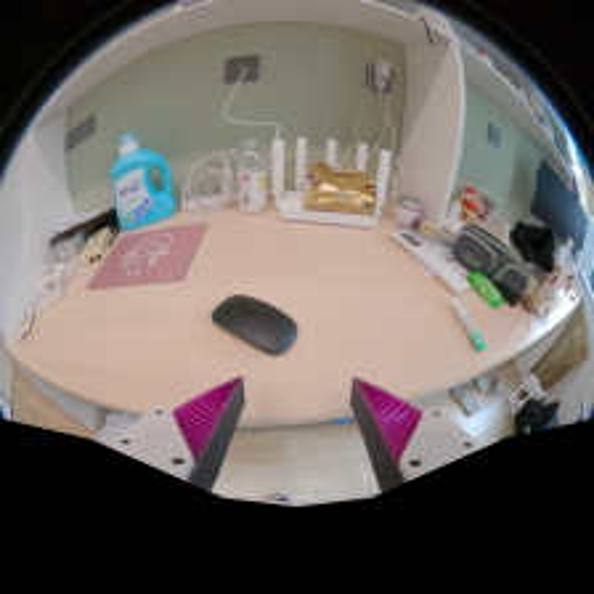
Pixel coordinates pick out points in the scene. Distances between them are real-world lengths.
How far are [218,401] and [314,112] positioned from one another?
663 millimetres

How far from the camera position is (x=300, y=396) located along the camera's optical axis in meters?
0.226

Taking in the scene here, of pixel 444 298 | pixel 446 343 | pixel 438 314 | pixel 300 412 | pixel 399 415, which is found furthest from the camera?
pixel 444 298

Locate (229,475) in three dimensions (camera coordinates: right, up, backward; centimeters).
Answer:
(-27.4, -72.3, -68.6)

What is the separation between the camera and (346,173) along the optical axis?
1.439 feet

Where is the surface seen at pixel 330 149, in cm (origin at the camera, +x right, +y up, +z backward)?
(8.0, 36.0, -48.5)

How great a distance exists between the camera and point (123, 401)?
0.195 meters

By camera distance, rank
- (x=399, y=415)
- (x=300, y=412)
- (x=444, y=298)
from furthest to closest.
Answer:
(x=444, y=298) → (x=300, y=412) → (x=399, y=415)

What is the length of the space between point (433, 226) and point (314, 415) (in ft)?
1.571

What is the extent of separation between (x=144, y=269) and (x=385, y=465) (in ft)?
1.525

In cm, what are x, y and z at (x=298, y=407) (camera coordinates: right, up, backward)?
(0.1, -11.3, -21.8)

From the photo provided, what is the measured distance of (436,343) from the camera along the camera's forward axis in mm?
274

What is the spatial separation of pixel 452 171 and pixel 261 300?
1.614 feet

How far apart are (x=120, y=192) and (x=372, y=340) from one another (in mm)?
657

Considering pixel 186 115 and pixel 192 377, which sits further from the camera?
pixel 186 115

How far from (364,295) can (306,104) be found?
52.5 cm

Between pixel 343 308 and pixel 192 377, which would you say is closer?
pixel 192 377

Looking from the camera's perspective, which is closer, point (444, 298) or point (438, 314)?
point (438, 314)

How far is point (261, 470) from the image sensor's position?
0.718 metres

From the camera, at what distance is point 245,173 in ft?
1.493

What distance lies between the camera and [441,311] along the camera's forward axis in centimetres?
31.8

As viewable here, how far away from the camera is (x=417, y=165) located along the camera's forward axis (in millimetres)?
493

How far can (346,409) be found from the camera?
0.216 meters
